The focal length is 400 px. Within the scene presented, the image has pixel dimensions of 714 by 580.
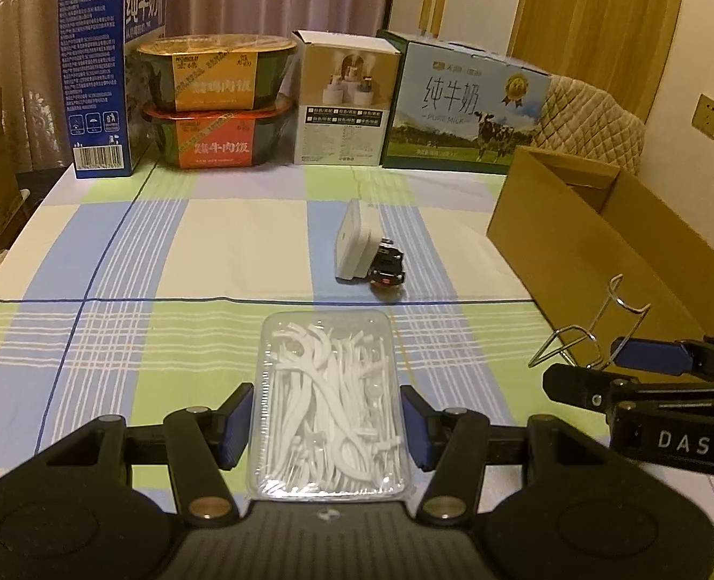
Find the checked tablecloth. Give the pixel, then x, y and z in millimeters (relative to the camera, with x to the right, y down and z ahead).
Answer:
(150, 288), at (-191, -2, 338)

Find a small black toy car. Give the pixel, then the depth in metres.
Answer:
(387, 269), 0.380 metres

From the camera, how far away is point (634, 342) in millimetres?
202

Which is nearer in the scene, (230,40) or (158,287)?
(158,287)

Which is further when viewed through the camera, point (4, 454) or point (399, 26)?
point (399, 26)

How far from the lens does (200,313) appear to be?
329 mm

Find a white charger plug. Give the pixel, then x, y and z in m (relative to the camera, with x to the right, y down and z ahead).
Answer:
(357, 240), at (0.000, -0.044, 0.353)

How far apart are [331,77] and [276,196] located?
0.586 ft

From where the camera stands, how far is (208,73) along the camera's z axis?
0.404m

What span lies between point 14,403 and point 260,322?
225 mm

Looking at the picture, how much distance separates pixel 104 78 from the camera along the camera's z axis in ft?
1.218

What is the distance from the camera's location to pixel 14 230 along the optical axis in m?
0.872

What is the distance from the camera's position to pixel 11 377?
233 mm

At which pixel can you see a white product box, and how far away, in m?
[346, 100], 0.507 m

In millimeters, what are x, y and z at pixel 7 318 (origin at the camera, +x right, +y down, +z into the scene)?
(-327, 26, 272)

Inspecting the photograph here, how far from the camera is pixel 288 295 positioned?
0.364 m

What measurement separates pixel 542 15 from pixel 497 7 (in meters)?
0.105

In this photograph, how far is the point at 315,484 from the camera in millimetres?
114

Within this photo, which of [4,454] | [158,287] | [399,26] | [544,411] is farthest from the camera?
[399,26]

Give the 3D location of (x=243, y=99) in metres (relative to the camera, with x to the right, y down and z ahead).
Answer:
(-0.138, -0.239, 0.448)

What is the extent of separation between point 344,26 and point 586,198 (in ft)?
3.979
